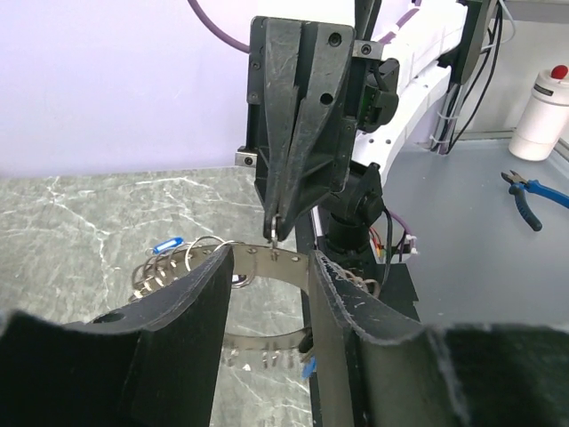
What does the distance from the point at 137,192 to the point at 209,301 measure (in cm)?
63.2

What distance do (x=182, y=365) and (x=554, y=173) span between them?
2.714 feet

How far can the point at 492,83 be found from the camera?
30.02 inches

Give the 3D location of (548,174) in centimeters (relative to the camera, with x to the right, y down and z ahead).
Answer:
(52.2, -8.0, 67.6)

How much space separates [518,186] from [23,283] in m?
0.834

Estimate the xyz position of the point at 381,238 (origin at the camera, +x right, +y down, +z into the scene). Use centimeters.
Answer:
(15.9, 3.7, 56.4)

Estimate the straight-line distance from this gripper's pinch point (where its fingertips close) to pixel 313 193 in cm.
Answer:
8.1

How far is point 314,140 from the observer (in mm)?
183

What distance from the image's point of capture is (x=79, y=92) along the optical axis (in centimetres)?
65.6

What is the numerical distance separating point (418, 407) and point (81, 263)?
2.000 feet

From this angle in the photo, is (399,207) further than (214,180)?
No

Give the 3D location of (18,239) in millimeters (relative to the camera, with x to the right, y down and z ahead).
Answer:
(-452, 41, 587)

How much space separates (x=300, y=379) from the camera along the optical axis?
40.3cm

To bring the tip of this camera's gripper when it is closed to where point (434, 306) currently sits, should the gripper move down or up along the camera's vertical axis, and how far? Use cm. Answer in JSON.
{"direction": "down", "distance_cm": 10.4}

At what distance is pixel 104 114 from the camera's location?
688mm

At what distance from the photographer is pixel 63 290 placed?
506 mm

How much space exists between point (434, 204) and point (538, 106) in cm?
28.2

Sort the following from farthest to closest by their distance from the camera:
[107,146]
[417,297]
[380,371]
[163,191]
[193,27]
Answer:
1. [107,146]
2. [163,191]
3. [193,27]
4. [417,297]
5. [380,371]

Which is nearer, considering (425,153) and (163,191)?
(163,191)

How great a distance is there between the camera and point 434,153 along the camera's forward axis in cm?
74.0

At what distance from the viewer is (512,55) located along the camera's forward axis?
72.5 centimetres

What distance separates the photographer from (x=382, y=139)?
0.448m

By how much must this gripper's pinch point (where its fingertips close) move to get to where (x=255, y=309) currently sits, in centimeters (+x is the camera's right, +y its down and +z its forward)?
(-3.2, 10.9, 32.5)

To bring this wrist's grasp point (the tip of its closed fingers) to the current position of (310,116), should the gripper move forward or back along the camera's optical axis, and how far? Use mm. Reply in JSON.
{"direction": "forward", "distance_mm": 36}

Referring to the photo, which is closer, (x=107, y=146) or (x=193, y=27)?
(x=193, y=27)

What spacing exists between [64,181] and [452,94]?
799 millimetres

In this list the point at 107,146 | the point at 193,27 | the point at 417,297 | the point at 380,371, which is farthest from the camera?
the point at 107,146
